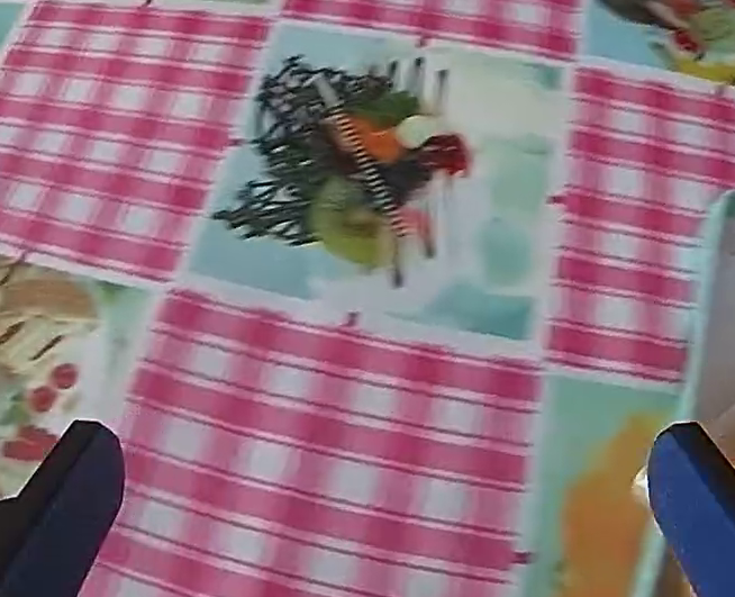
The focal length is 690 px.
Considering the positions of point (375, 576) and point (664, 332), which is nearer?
point (375, 576)

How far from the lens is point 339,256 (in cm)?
23.5

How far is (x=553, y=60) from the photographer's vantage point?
0.260m

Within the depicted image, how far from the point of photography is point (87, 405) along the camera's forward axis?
211 millimetres

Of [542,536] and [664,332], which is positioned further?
[664,332]

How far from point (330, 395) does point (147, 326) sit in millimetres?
66

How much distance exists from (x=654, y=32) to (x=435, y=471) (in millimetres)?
202

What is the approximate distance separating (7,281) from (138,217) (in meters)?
0.057

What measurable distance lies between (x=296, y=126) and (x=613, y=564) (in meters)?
0.189

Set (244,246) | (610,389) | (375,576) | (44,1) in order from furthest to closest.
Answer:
(44,1), (244,246), (610,389), (375,576)

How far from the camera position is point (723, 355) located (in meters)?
0.190

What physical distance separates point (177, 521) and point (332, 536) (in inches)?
1.83

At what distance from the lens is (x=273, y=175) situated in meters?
0.249

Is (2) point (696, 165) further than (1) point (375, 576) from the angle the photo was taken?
Yes

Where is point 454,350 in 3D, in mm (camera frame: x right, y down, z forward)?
(28, 17, 219)

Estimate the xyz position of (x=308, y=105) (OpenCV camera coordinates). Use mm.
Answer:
(-23, -74, 260)

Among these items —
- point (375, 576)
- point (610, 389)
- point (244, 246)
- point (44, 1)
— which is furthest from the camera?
point (44, 1)

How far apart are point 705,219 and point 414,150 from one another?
0.368 feet

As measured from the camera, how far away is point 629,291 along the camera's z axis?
0.225 meters

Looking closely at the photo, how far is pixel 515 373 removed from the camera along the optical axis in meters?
0.215

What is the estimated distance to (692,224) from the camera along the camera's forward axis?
233mm

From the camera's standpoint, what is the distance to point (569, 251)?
0.233 meters

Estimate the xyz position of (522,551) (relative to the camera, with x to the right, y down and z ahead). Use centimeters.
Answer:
(4.4, 7.4, 18.9)
